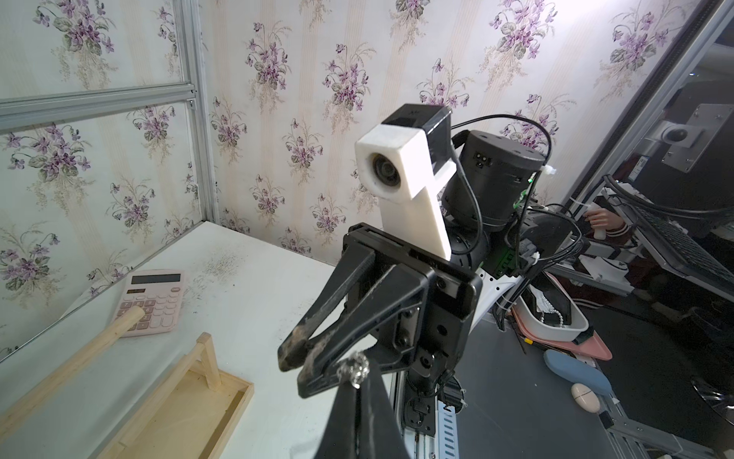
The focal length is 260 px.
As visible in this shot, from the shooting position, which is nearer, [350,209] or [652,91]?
[652,91]

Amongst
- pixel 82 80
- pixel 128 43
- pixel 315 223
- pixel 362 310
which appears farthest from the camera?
pixel 315 223

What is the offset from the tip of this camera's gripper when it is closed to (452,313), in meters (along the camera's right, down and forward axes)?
(0.057, 0.001, 0.067)

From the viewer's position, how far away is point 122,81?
557mm

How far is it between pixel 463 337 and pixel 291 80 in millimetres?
702

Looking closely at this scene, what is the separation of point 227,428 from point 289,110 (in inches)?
26.47

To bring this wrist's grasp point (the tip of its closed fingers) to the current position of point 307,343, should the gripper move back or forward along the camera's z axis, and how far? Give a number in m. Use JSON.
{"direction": "forward", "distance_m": 0.041}

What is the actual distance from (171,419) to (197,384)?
2.29 inches

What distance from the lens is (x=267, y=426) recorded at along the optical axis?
473mm

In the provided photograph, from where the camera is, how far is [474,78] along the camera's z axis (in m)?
0.579

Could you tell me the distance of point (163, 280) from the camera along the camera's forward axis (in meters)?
0.623

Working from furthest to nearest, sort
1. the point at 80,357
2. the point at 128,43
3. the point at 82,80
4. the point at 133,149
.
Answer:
the point at 133,149, the point at 128,43, the point at 82,80, the point at 80,357

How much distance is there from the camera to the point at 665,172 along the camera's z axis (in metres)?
0.549

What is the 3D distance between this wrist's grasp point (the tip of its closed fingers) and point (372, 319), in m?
0.041

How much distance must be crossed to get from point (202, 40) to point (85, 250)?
551mm

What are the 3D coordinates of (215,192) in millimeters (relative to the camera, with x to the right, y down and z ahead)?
(-506, -107, 886)

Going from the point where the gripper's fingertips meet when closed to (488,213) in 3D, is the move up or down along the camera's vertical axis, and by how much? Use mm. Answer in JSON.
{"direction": "up", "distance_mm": 60}

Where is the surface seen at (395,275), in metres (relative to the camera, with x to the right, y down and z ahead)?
(0.020, 0.028, 0.153)

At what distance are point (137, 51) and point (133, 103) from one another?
0.111m

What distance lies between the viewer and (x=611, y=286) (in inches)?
41.96

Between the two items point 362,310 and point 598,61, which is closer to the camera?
point 362,310

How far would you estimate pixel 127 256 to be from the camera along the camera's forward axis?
679mm

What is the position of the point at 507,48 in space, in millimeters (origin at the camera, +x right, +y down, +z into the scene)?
(306, -351, 541)

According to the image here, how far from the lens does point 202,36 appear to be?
2.178 ft

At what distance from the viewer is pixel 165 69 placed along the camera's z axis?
637 millimetres

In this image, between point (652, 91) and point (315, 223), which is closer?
point (652, 91)

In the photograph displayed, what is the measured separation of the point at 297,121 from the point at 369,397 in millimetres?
738
